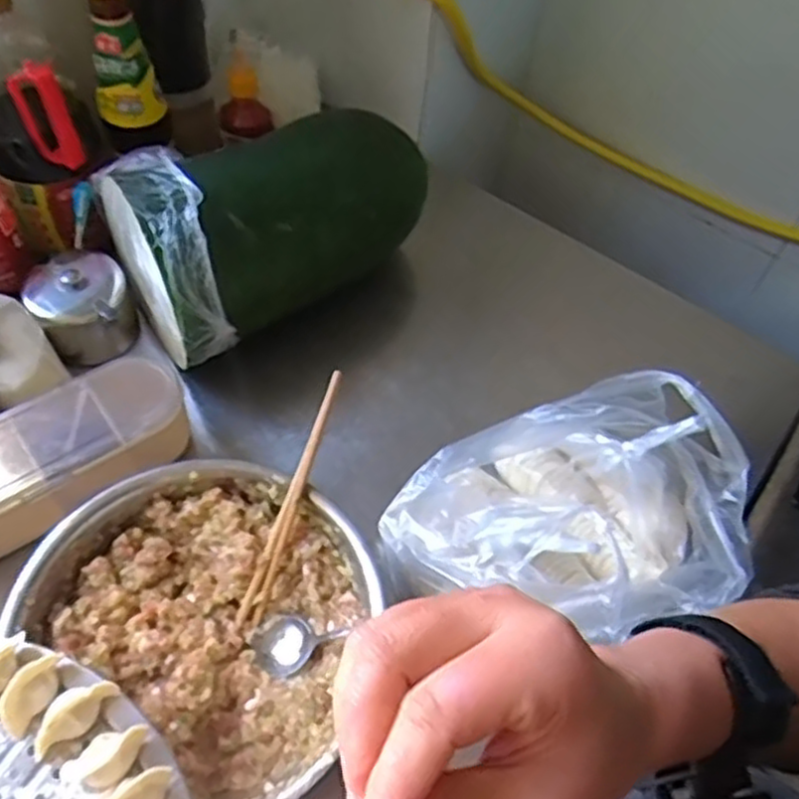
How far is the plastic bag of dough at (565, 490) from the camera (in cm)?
56.6
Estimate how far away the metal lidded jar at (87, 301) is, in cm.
72.6
